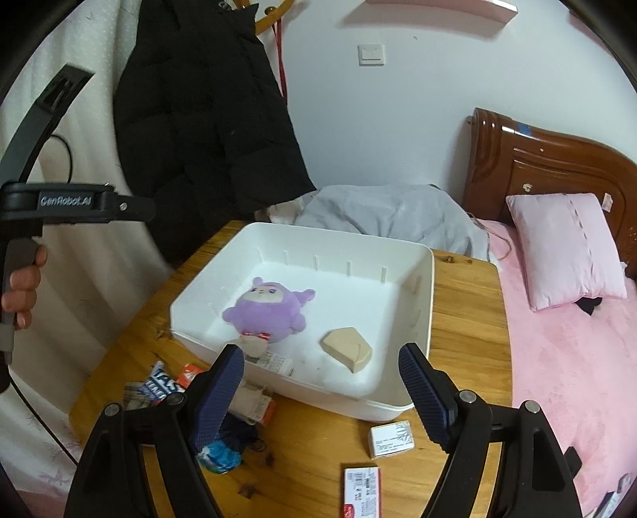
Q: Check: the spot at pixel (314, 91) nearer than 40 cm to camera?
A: no
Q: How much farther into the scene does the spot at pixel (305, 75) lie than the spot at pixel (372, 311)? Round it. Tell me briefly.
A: I'd say 34 cm.
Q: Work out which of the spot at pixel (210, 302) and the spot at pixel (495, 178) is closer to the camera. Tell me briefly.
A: It looks like the spot at pixel (210, 302) is nearer.
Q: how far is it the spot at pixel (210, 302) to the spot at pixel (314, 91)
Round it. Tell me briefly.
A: About 85 cm, straight-line.
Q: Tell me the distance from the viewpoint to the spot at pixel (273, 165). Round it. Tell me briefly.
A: 52 cm or so.
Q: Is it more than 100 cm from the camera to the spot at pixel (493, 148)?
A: no
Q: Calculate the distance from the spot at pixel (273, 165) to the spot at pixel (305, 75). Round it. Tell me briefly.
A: The distance is about 53 cm.
